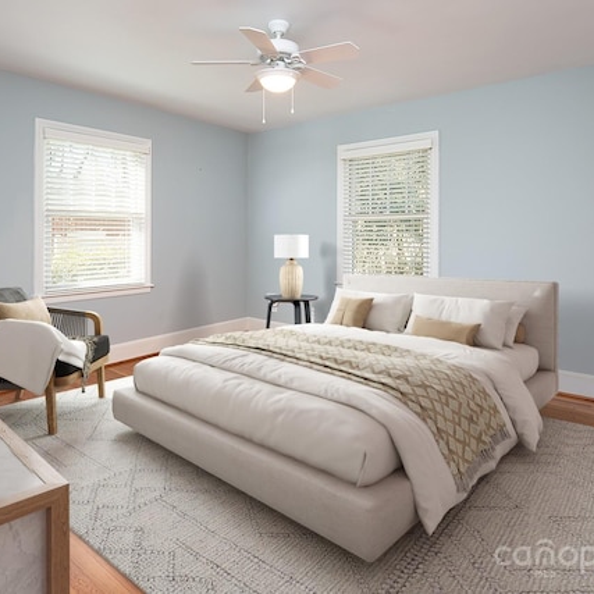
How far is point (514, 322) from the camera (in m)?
3.371
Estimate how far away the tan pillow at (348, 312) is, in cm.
385.5
